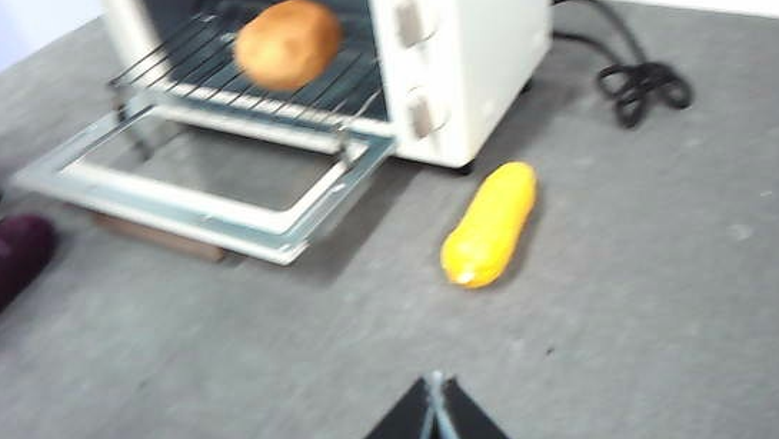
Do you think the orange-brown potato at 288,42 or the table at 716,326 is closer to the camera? I'd say the table.
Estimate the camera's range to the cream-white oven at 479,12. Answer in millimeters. Roughly 472mm.
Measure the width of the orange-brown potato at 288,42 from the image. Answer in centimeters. It's about 8.6cm across.
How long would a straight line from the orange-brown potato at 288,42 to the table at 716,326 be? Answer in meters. Just about 0.374m.
